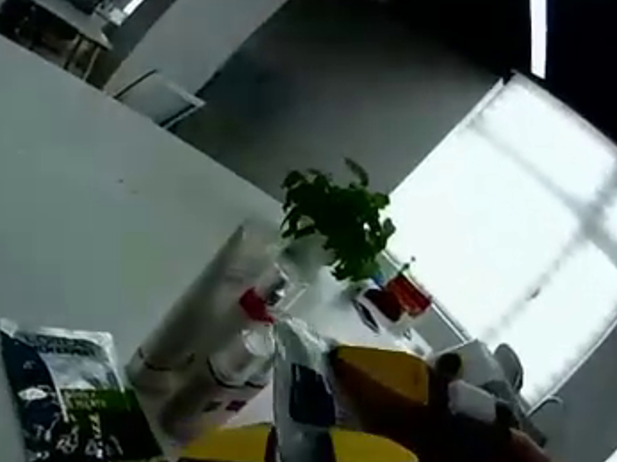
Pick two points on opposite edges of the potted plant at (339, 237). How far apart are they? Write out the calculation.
Physical size ≈ 32.7 cm
Edge pixels: (325, 173), (349, 279)
Size in pixels = √((349 - 325)² + (279 - 173)²) = 109 px
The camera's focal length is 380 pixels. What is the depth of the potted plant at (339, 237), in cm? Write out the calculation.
Distance from the camera = focal length · physical size / size in pixels = 380 · 32.7 / 109 = 114.0 cm
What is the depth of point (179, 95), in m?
1.26
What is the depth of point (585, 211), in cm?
203.2
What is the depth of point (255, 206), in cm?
133.0
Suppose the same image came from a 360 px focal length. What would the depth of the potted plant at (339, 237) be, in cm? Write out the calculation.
Distance from the camera = focal length · physical size / size in pixels = 360 · 32.7 / 109 = 108.0 cm
